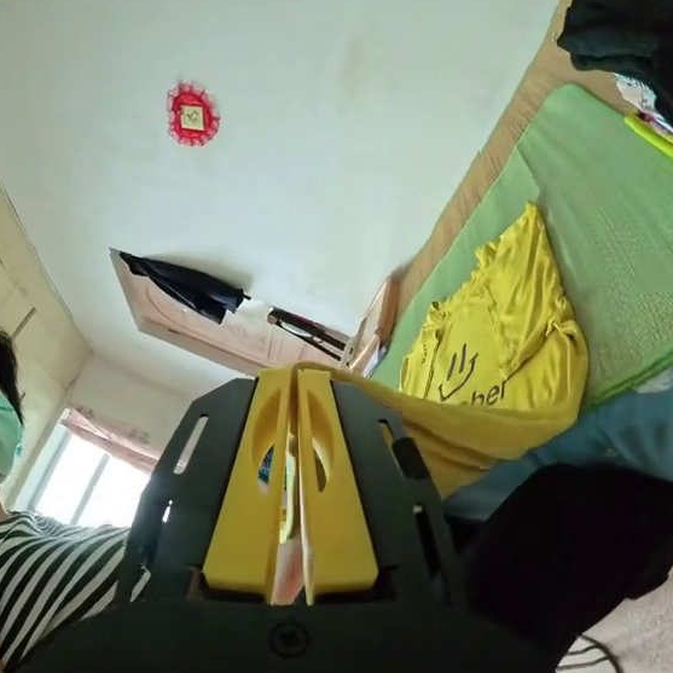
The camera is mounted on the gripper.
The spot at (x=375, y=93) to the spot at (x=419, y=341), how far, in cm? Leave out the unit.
97.2
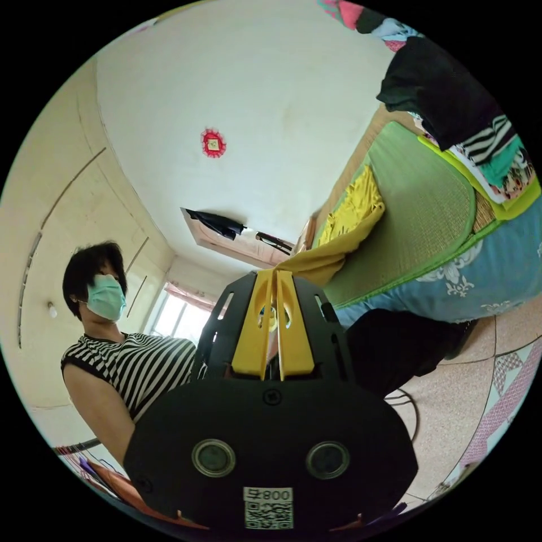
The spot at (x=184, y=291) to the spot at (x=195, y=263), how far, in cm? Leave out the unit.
89.6
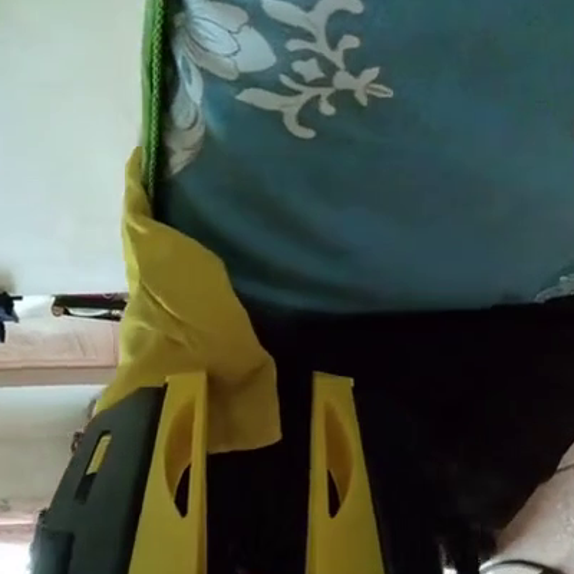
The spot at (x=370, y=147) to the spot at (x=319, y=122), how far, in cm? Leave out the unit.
2.5
